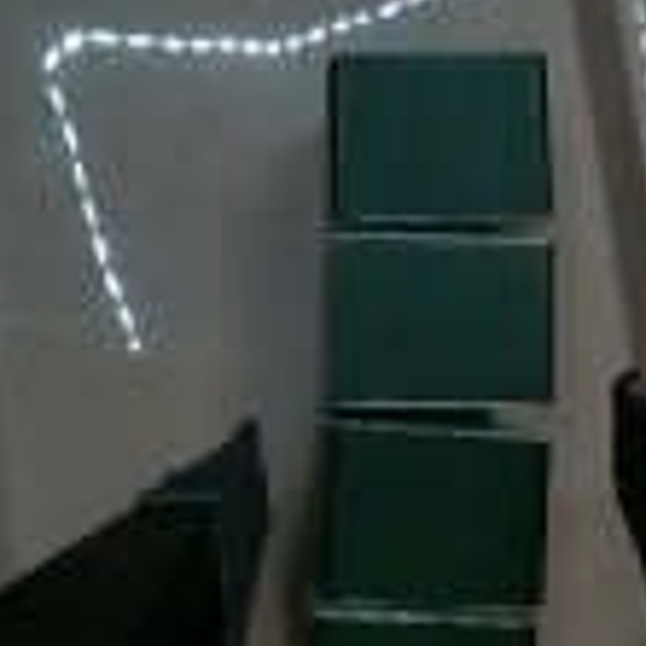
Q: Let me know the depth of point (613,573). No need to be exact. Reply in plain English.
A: The camera depth at point (613,573) is 0.18 metres.
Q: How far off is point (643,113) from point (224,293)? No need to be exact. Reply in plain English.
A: The straight-line distance between point (224,293) and point (643,113) is 0.09 metres.
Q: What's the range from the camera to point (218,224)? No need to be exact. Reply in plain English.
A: The distance between the lens and point (218,224) is 0.19 metres.
